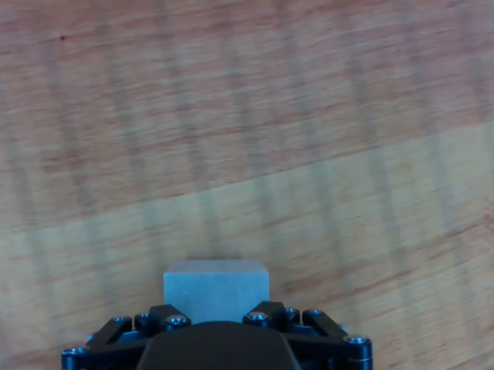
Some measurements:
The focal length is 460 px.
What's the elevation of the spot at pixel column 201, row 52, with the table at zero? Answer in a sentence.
The spot at pixel column 201, row 52 is 0mm above the table.

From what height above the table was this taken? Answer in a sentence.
The camera is 320mm above the table.

